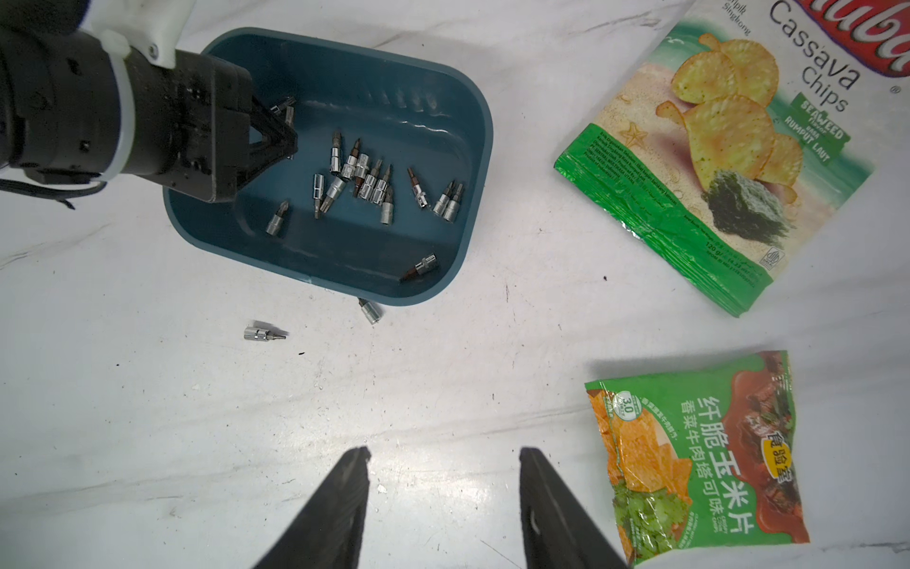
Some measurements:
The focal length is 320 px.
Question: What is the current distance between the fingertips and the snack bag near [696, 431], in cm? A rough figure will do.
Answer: 25cm

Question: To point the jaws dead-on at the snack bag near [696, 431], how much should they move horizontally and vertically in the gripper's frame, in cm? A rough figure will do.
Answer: 19cm to the right and 11cm down

